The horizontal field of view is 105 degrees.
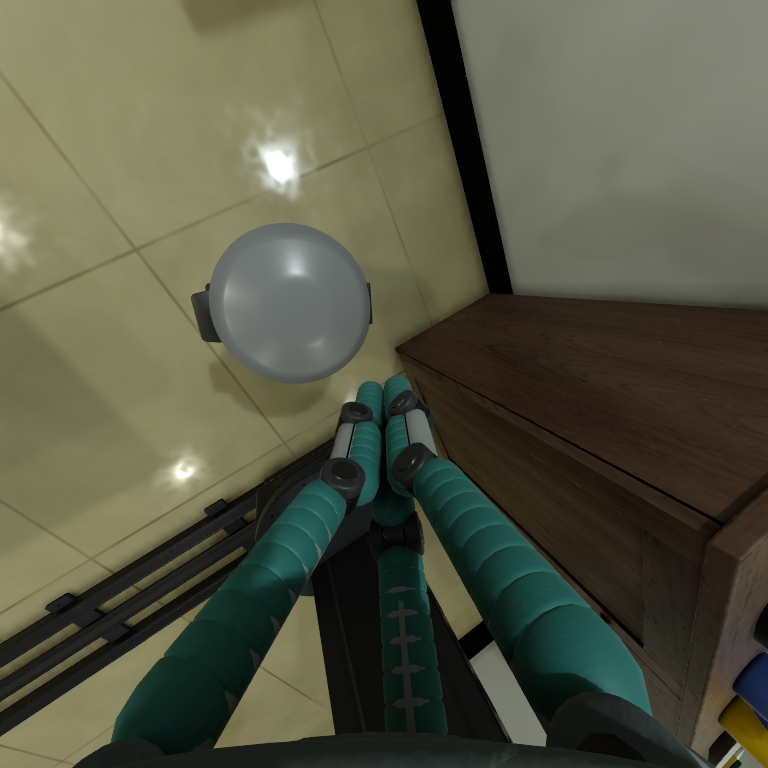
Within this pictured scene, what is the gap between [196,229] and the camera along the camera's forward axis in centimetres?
67.6

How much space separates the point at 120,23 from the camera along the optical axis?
1.782 ft

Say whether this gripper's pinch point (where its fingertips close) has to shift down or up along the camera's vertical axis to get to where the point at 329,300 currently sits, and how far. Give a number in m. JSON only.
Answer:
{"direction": "up", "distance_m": 0.141}

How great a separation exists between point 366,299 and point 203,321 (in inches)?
9.85

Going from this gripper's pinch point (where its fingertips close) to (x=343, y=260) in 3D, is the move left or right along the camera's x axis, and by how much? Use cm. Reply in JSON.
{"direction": "left", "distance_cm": 6.4}

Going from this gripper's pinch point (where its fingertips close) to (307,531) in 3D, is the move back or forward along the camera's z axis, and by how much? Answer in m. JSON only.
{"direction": "back", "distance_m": 0.091}

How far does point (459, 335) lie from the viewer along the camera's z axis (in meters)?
0.827

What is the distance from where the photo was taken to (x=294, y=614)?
1158 mm

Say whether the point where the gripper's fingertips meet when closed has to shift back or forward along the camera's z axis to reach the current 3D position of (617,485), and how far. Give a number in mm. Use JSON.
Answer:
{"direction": "forward", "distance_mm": 168}

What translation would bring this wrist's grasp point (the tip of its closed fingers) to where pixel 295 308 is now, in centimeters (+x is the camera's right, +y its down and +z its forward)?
(-13.4, -12.5, 27.4)

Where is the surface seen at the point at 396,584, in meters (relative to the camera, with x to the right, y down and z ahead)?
(0.004, 0.063, 0.092)

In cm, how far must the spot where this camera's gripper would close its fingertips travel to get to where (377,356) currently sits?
77.8

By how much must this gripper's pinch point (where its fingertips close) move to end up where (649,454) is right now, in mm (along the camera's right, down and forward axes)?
(310, 71, 178)

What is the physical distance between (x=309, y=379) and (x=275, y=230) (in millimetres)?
231

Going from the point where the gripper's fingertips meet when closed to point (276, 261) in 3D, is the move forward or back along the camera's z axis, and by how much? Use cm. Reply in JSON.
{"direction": "forward", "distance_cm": 25.3}

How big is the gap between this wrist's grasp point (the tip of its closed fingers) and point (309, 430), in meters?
0.815

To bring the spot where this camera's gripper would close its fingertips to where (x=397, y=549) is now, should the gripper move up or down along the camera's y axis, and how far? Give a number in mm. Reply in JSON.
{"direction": "down", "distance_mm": 45}

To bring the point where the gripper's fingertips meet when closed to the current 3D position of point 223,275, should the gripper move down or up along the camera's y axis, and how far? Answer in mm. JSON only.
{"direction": "up", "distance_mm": 164}

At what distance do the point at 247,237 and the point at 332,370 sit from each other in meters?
0.233

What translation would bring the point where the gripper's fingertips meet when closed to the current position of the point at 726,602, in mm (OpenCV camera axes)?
(315, 190, 104)
